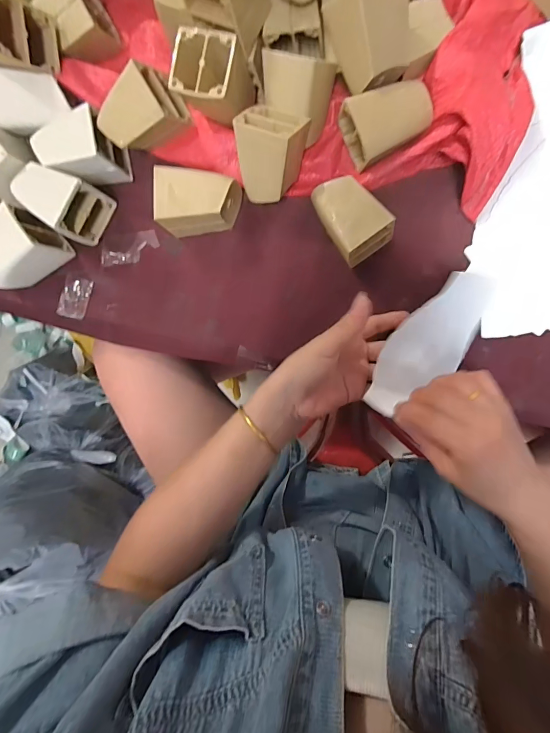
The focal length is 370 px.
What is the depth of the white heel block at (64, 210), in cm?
40.0
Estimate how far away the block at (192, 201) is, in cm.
38.8
